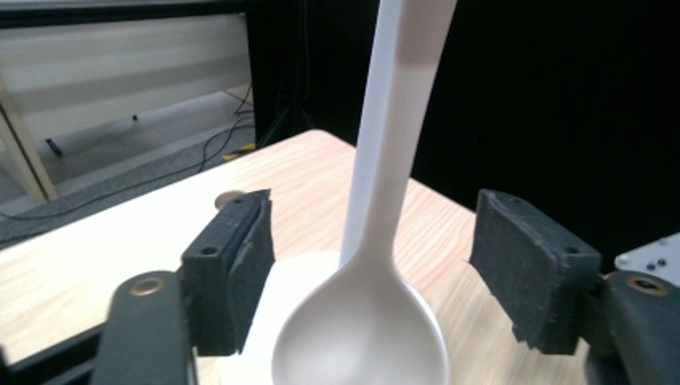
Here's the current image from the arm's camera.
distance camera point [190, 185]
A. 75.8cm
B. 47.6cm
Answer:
B. 47.6cm
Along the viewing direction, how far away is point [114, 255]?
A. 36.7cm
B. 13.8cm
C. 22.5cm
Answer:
A. 36.7cm
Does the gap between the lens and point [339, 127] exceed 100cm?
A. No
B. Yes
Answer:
B. Yes
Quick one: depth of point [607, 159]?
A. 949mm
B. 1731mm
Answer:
A. 949mm
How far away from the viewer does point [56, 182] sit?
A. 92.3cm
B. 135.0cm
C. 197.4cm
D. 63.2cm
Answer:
B. 135.0cm
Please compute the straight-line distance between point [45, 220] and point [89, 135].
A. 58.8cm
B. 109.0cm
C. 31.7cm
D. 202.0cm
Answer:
A. 58.8cm
